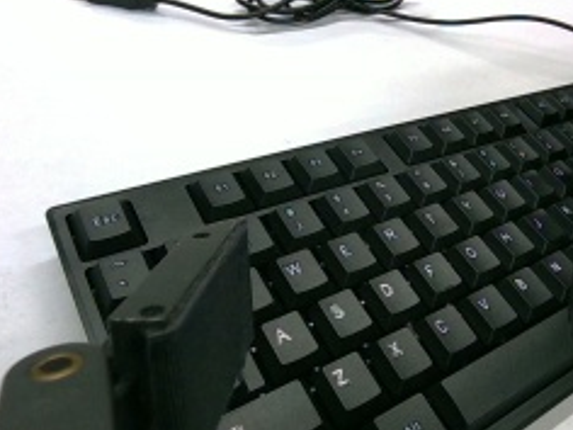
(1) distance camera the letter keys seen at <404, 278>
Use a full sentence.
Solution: From the lens, the letter keys seen at <404, 278> are about 171 millimetres away.
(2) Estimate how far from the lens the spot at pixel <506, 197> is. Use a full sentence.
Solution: The z-distance from the camera to the spot at pixel <506, 197> is 203 millimetres.
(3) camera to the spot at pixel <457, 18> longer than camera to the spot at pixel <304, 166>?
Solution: Yep
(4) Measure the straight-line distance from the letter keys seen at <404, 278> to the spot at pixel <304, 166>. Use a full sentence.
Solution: The Euclidean distance from the letter keys seen at <404, 278> to the spot at pixel <304, 166> measures 58 millimetres.
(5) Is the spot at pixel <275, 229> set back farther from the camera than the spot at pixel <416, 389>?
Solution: Yep
